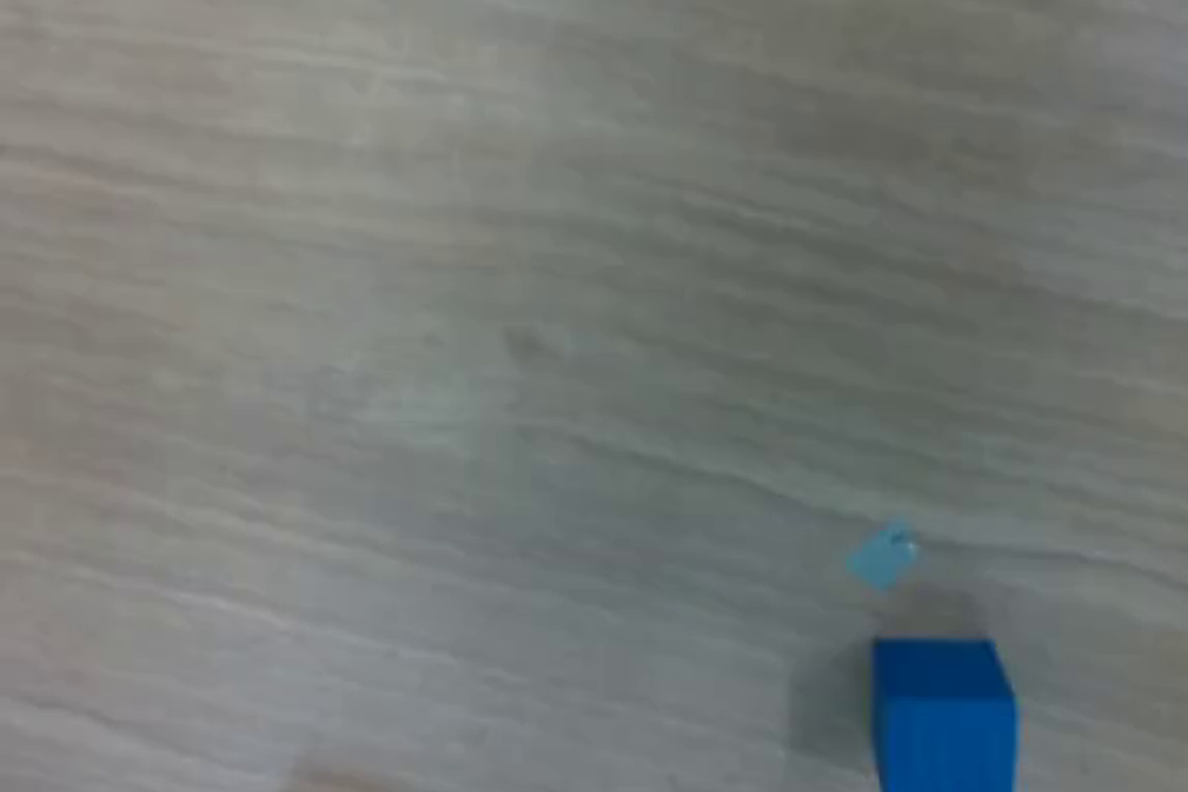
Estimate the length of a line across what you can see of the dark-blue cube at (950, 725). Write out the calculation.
Physical size ≈ 2.8 cm
Opposite edges: (873, 725), (1016, 725)
Size in pixels = 1016 − 873 = 143 px
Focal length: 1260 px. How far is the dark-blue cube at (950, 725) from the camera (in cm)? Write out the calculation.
Depth = focal length × physical size / size in pixels = 1260 × 2.8 / 143 = 24.7 cm
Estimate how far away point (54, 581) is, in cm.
28.6
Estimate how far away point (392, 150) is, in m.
0.252
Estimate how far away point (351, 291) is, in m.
0.260
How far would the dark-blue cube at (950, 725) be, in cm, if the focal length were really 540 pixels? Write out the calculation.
Depth = focal length × physical size / size in pixels = 540 × 2.8 / 143 = 10.6 cm
